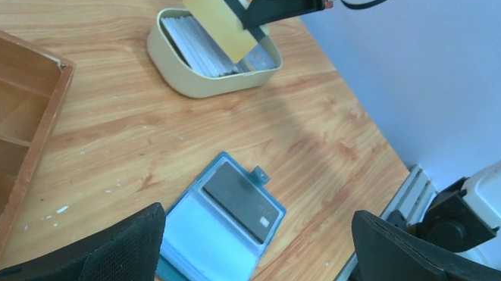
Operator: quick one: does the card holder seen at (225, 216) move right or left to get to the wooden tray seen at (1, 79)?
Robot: left
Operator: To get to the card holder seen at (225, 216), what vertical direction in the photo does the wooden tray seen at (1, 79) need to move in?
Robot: down
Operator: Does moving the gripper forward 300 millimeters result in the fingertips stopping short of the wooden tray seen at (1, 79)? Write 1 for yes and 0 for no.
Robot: 0
